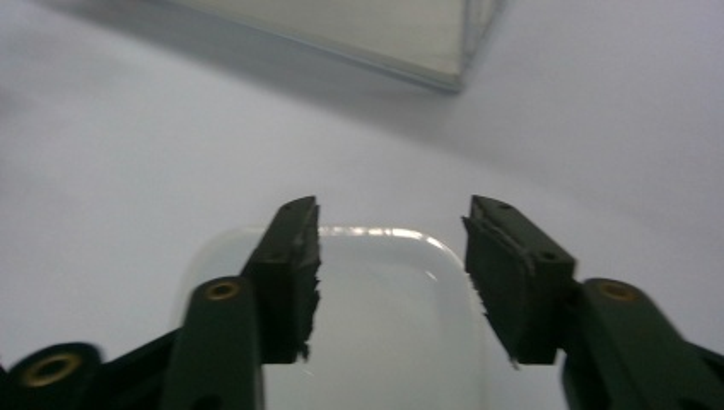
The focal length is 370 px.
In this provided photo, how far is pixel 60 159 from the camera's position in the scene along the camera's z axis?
0.29 meters

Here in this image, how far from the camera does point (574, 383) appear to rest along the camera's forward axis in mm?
68

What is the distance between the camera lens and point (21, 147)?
1.000 feet

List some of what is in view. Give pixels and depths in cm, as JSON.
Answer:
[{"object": "container", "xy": [385, 327], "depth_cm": 19.9}]

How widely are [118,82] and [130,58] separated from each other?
0.080ft

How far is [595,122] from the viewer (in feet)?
0.70

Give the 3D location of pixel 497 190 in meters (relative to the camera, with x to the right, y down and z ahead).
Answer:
(0.079, -0.009, 0.212)

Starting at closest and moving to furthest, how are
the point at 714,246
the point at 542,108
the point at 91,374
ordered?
the point at 91,374 → the point at 714,246 → the point at 542,108

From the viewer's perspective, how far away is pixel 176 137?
27.5 centimetres

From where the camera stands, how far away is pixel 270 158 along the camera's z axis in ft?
0.82

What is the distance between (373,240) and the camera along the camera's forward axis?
217 mm

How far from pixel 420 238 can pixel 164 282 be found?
0.539 feet

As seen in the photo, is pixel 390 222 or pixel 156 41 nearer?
pixel 390 222

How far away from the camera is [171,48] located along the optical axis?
0.31 m

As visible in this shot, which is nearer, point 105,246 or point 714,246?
point 714,246

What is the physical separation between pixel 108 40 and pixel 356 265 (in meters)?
0.31

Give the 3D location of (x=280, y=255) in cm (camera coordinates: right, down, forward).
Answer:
(-1.6, 1.0, 7.6)

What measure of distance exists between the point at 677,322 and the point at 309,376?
181mm
